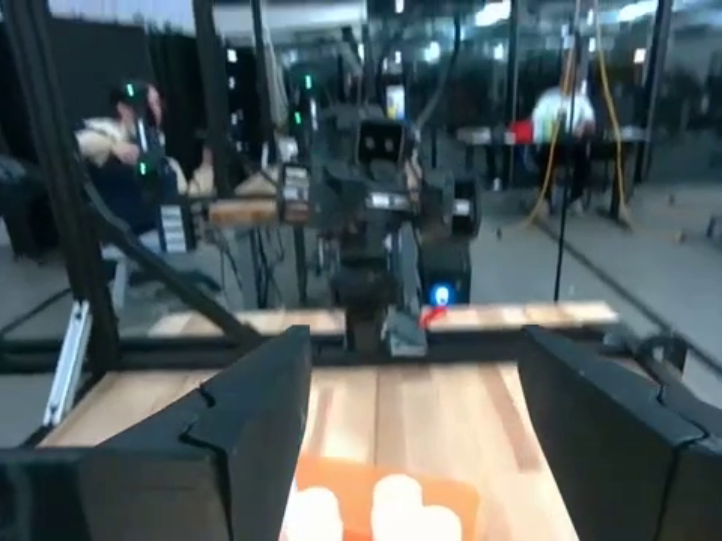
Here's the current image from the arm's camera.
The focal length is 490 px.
distance camera the point at x=435, y=386
2.0 ft
camera to the point at x=674, y=62 distance pls
13.0 ft
How much more depth does the point at x=605, y=114 have than the point at x=214, y=448?
12.8 ft
Depth-wise, how much farther is the point at x=679, y=57 than the point at x=160, y=466?
12.8 ft
